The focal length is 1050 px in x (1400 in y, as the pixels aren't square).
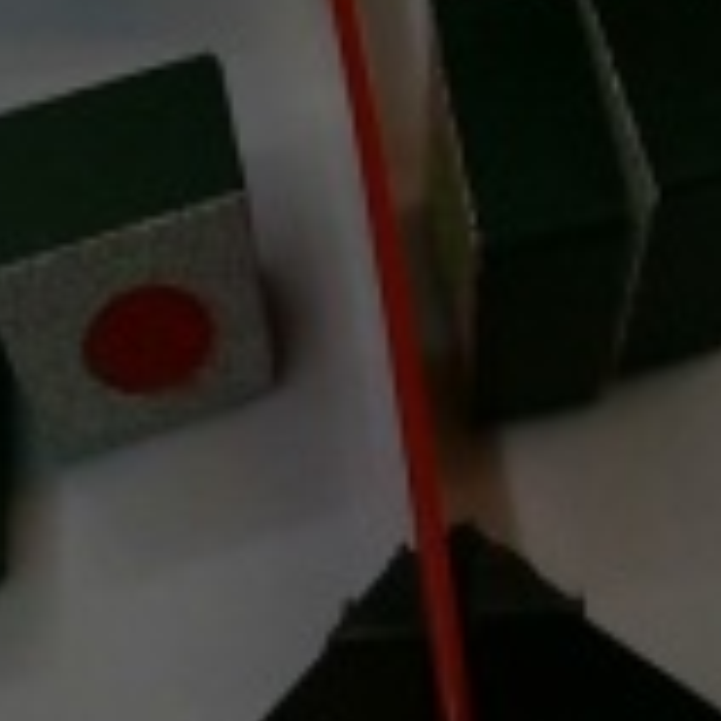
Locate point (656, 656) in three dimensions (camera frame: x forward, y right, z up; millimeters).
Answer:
(138, 40, -30)

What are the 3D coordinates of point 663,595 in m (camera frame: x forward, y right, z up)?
(0.141, 0.042, -0.024)

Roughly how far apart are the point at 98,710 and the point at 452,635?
0.05m

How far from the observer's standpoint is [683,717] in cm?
9.3

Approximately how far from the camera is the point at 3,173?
0.14 meters

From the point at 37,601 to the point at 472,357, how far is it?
2.60 inches

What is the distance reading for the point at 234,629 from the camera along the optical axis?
0.14 meters

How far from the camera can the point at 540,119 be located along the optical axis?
135 mm

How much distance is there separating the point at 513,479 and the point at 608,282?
0.03m

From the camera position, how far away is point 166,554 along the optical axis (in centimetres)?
15.0

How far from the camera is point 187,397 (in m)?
0.15

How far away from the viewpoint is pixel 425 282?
16.5cm

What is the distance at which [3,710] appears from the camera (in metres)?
0.14

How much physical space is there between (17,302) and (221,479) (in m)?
0.04

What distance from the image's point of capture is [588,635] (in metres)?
0.11

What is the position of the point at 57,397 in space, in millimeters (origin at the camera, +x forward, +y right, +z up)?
(148, -42, -4)

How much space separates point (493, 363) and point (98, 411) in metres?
0.06

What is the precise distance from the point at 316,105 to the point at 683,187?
7.5 centimetres
